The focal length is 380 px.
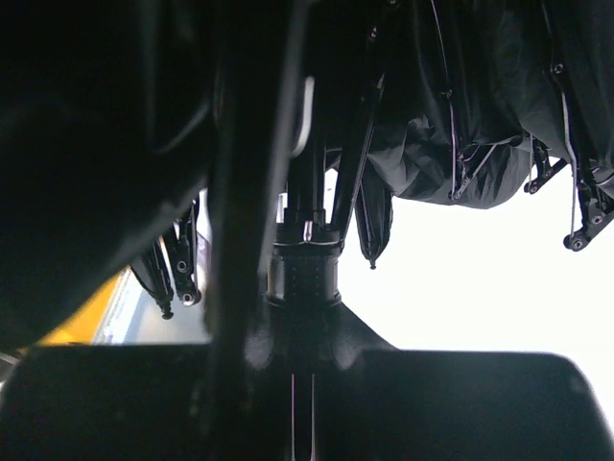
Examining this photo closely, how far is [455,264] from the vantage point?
560mm

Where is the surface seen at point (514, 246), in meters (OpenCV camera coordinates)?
(0.299, 0.022, 0.534)

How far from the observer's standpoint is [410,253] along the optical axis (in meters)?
0.613

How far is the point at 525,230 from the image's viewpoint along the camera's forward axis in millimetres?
542

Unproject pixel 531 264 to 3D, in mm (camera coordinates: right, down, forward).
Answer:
(307, 46, 507)

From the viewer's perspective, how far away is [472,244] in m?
0.569

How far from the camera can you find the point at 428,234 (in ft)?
2.037

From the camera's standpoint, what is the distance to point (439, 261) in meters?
0.576

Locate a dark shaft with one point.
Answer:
[305, 274]

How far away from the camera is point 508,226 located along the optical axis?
0.560 m

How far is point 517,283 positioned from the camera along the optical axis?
19.62 inches
